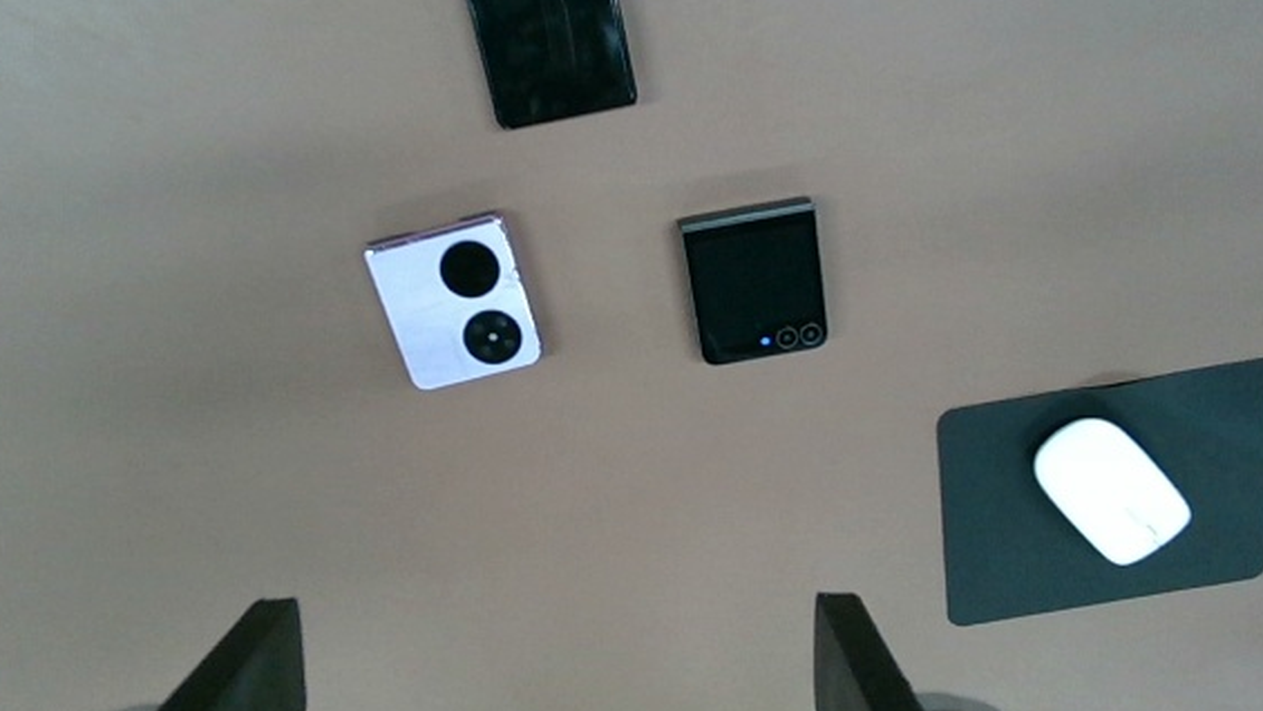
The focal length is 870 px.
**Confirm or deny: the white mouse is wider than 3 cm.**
Yes.

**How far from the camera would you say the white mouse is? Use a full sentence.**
The estimated depth of the white mouse from the camera is 50.6 cm.

